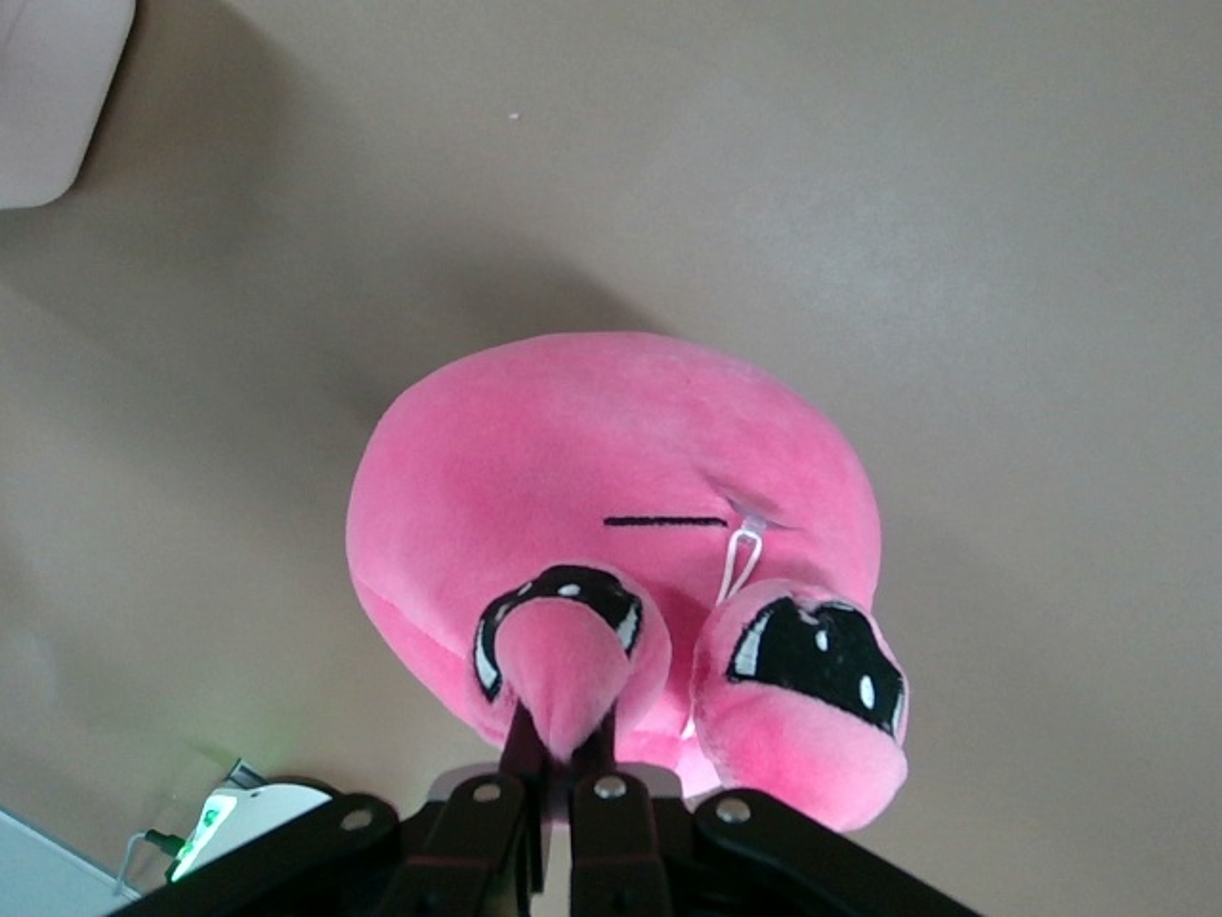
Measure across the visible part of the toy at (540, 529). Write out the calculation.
Actual size ≈ 16.3 cm
Endpoints: (356, 482), (872, 615)
Size in the image = √((872 − 356)² + (615 − 482)²) = 533 px
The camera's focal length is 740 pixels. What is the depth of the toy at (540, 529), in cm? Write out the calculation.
Depth = focal length × actual size ÷ size in the image = 740 × 16.3 ÷ 533 = 22.6 cm
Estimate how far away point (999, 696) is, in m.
0.548
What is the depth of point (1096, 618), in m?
0.522
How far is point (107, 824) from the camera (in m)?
0.684
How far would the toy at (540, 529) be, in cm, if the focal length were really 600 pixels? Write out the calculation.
Depth = focal length × actual size ÷ size in the image = 600 × 16.3 ÷ 533 = 18.3 cm
